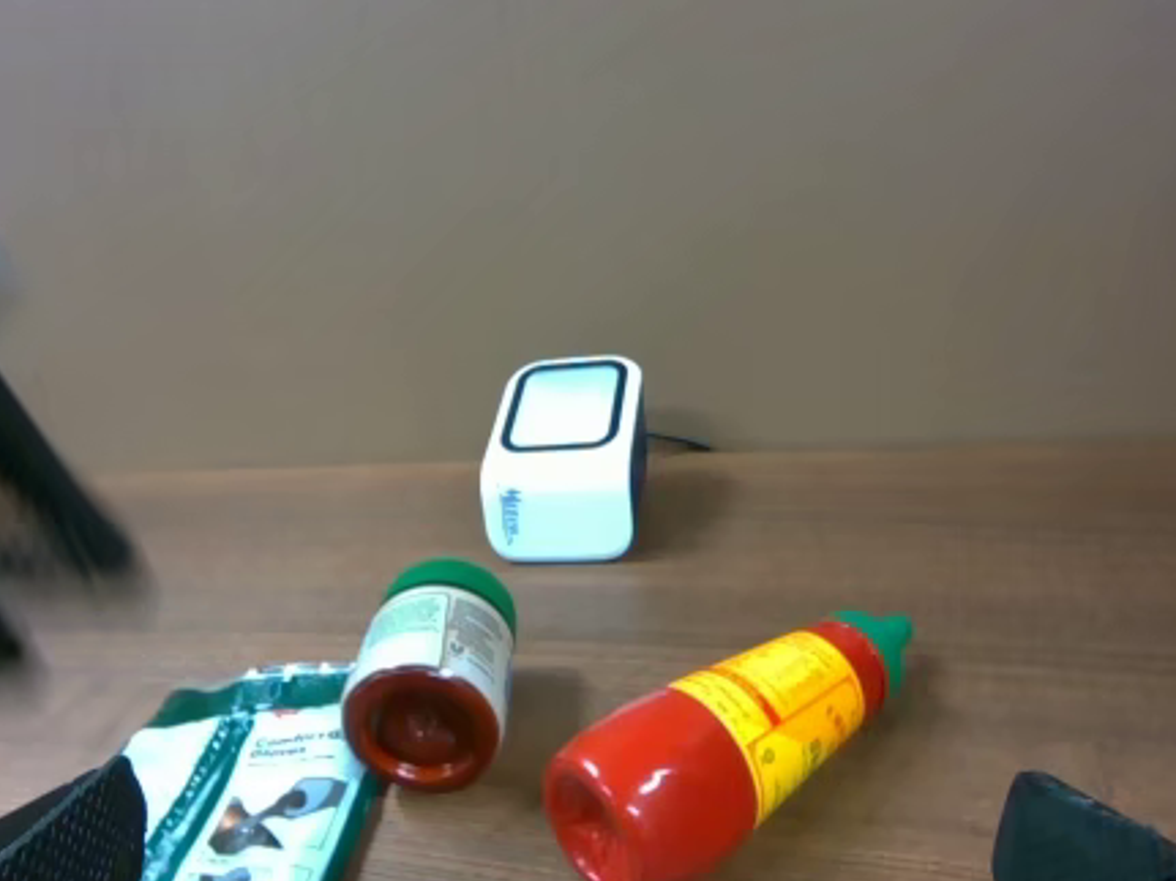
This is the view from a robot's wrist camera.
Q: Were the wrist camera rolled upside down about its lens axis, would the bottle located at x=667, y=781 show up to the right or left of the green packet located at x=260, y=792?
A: left
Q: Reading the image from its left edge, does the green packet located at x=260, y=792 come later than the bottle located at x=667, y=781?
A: no
